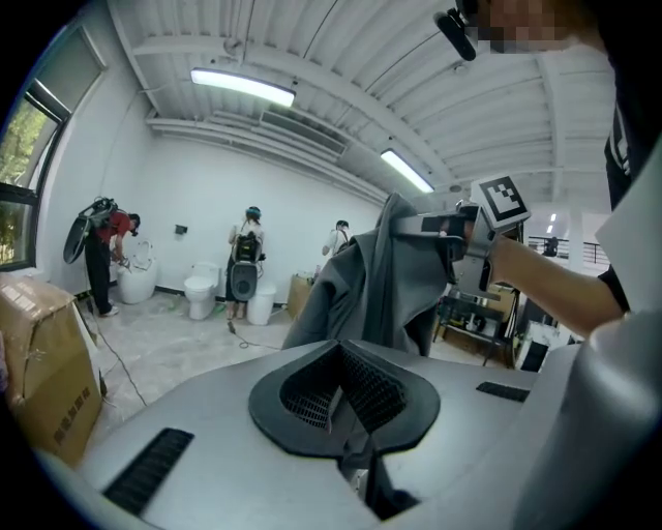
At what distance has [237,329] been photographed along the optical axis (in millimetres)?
1583

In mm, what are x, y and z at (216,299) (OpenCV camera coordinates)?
(-1869, 539, 2062)

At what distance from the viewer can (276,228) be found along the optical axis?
2.42 m

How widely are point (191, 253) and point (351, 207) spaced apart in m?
2.90

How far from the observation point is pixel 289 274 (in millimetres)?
2610

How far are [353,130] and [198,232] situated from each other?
265.5cm

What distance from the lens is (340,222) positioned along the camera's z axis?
2035 millimetres

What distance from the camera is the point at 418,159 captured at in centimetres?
199.3

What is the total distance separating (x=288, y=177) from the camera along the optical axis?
7.858 ft

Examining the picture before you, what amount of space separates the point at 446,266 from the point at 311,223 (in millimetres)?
2690

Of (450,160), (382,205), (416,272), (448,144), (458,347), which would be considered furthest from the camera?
(382,205)

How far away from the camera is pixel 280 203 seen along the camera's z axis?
240.1cm

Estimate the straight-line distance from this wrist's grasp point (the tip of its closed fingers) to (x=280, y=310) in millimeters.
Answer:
2656

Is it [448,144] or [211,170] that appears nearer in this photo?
[448,144]

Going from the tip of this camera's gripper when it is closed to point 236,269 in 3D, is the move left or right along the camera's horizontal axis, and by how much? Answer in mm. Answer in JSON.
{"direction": "left", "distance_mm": 1122}

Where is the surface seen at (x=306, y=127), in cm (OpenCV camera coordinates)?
(-38.8, -178.1, 162.4)

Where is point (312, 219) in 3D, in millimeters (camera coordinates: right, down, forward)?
(-423, -805, 2702)

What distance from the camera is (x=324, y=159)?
7.143ft

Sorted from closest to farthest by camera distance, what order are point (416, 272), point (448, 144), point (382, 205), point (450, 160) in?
point (416, 272) < point (448, 144) < point (450, 160) < point (382, 205)

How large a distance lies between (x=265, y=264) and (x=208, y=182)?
5.178 feet

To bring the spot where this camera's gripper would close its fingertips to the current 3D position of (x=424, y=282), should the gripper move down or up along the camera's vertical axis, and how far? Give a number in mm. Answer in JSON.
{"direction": "up", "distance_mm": 31}

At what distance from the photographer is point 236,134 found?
4.986 feet

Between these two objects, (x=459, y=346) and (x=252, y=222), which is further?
(x=459, y=346)

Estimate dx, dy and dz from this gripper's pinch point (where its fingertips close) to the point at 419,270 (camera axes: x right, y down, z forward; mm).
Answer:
(101, -46, 83)

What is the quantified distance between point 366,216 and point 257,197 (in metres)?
2.17

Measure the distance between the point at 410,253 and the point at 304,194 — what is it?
9.028 ft
